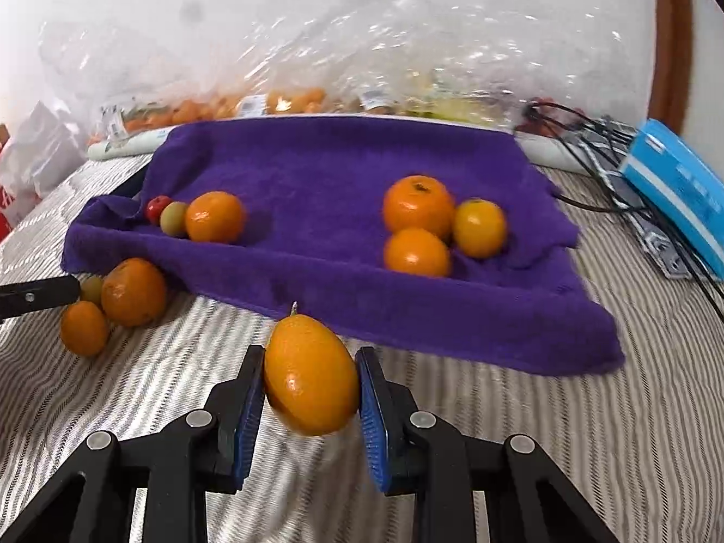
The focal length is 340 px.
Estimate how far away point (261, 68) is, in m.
0.402
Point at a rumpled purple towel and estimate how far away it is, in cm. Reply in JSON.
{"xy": [321, 172], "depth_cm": 28.4}
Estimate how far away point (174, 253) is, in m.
0.178
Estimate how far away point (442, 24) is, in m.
0.295
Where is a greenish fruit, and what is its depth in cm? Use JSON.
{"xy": [91, 290], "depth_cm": 17.9}
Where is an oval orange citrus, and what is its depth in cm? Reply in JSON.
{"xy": [310, 382], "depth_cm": 9.5}
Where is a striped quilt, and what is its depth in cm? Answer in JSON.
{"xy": [515, 403], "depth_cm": 12.4}
